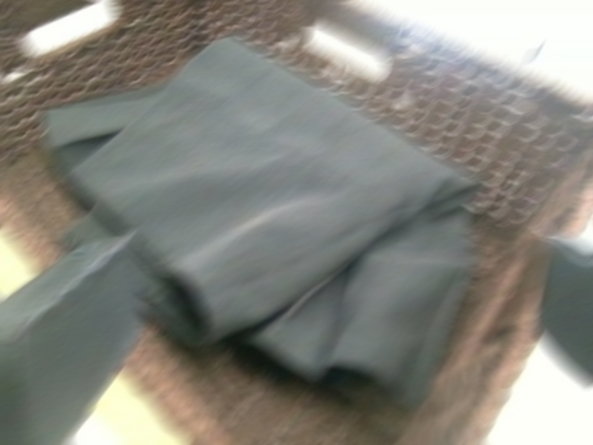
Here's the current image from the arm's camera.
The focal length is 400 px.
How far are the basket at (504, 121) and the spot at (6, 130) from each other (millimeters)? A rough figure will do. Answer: My estimate is 378 millimeters.
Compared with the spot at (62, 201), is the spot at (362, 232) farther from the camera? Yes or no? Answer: No
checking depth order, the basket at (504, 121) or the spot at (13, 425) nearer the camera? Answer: The spot at (13, 425), I think.
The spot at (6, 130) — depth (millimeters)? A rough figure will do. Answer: About 326 millimeters.
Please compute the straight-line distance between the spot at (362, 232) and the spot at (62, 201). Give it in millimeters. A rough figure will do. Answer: My estimate is 235 millimeters.
